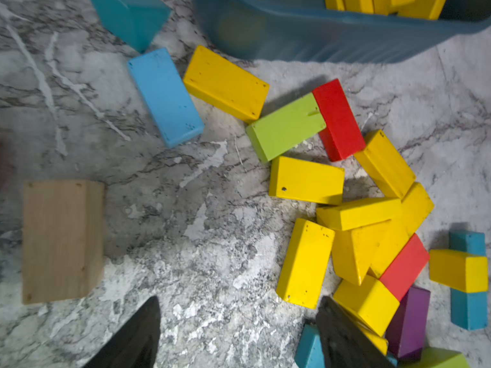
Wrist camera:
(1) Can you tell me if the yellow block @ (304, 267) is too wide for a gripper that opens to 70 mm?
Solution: No
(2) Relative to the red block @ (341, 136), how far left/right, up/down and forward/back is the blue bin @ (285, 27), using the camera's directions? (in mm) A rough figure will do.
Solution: Left: 58 mm, then up: 47 mm, then back: 53 mm
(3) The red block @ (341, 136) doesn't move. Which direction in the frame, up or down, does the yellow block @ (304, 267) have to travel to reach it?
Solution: Up
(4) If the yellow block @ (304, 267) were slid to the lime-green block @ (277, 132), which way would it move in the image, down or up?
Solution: Up
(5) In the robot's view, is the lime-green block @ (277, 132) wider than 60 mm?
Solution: No
